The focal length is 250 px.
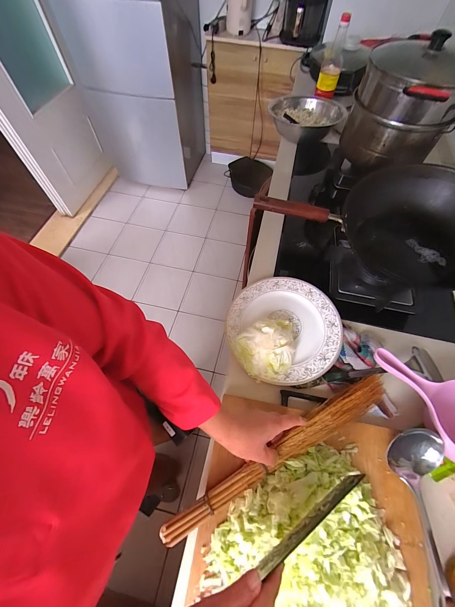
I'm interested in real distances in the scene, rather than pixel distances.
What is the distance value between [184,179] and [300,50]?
45.69 inches

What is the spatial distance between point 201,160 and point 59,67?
1.12m

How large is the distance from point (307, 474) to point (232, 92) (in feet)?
7.68

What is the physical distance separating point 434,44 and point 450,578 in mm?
1043

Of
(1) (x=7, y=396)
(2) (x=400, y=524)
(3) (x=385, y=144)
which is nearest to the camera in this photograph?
(1) (x=7, y=396)

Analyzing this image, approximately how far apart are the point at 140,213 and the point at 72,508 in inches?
78.62

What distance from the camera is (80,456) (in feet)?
0.66

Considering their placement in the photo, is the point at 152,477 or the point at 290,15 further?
the point at 290,15

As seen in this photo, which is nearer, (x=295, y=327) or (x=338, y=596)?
(x=338, y=596)

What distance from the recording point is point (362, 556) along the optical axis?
1.127 ft

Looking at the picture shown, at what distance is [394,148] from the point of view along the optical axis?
26.36 inches

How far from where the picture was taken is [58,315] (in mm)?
221

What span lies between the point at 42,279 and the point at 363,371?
548 millimetres

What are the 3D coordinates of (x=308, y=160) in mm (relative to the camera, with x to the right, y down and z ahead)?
(317, -561, 964)

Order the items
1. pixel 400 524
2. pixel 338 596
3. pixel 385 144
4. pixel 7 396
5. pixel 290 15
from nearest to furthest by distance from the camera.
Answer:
pixel 7 396, pixel 338 596, pixel 400 524, pixel 385 144, pixel 290 15

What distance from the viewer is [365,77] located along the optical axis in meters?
0.66

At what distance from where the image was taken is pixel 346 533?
0.36m

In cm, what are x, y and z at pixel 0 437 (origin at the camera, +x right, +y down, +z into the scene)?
(-14.8, 8.7, 16.0)

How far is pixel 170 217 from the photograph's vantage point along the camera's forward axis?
6.233 ft

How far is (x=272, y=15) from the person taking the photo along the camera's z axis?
1443mm

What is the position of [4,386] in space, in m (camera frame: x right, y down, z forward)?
(-0.152, 0.056, 0.167)

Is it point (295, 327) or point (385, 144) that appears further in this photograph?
point (385, 144)

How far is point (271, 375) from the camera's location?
0.49 metres
